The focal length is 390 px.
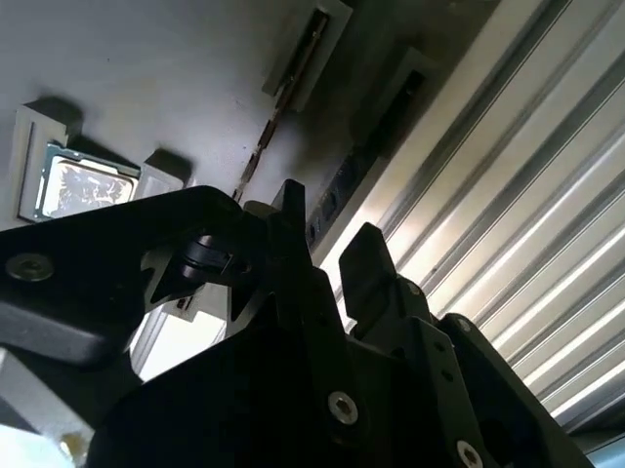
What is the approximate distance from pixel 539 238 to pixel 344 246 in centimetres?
9.6

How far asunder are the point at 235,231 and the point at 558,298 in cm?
18.9

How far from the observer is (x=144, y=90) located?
0.148 m

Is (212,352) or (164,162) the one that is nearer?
(212,352)

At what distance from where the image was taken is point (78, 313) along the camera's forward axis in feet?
0.205

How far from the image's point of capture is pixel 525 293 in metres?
0.206

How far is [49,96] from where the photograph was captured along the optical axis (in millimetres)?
149

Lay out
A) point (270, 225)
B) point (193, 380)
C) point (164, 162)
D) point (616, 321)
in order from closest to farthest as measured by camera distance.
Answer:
1. point (193, 380)
2. point (270, 225)
3. point (164, 162)
4. point (616, 321)

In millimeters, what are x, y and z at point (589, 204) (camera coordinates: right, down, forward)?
(130, -14, 179)

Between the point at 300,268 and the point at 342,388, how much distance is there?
3.5 centimetres

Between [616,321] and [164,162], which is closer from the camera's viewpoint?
[164,162]

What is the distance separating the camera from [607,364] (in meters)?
0.232

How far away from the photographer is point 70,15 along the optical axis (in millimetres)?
135

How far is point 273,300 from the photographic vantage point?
3.44 inches

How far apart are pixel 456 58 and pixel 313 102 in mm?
57

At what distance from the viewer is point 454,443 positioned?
0.065m

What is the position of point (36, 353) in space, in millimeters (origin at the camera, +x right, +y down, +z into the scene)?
(-44, 19, 61)

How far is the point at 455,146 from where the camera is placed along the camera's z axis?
166 millimetres

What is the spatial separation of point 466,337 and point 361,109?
0.096 m

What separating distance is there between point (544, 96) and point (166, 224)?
0.153 metres

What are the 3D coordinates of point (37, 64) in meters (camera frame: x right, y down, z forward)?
(-0.103, -0.063, 0.143)

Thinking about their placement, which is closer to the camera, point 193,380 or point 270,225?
point 193,380

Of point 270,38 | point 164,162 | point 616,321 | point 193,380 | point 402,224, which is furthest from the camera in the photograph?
point 616,321
